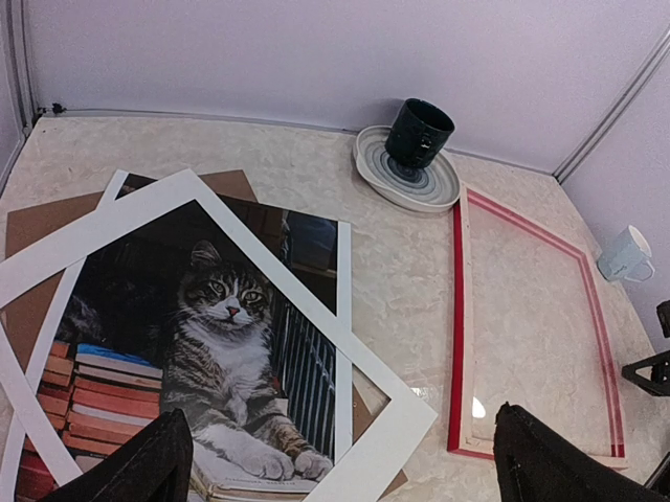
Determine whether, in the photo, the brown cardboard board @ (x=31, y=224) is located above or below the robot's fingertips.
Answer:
Above.
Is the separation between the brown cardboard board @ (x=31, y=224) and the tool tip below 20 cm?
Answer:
Nope.
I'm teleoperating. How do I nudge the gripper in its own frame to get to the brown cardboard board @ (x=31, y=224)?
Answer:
Left by 33.2 cm, then down by 2.1 cm, then forward by 22.8 cm.
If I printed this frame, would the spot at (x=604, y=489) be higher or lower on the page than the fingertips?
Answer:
Lower.
